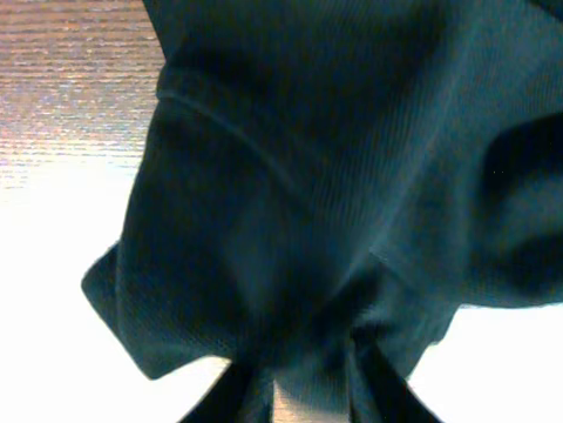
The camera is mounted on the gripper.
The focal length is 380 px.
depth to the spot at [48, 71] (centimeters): 14
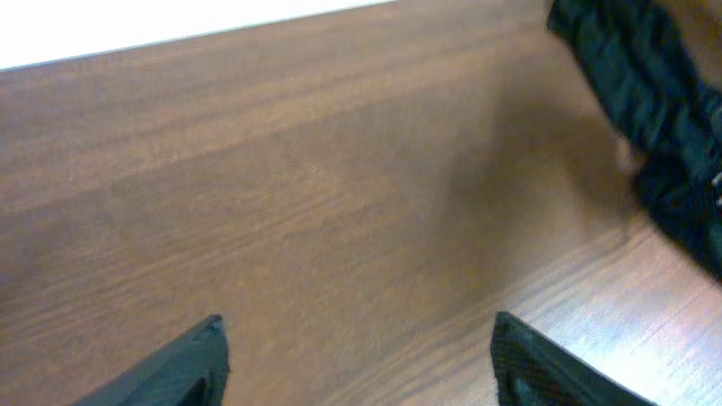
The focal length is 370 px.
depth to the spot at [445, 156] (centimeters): 40
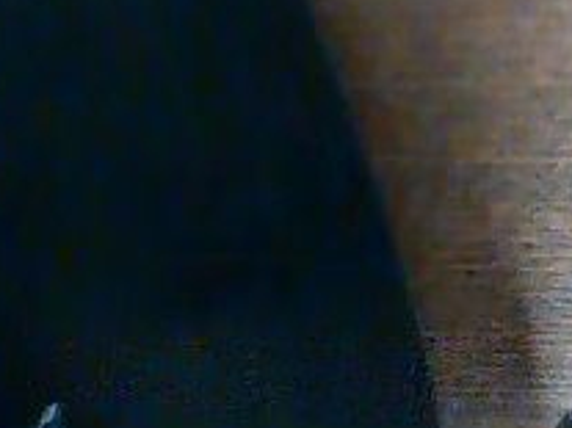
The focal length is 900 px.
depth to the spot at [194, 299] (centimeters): 11
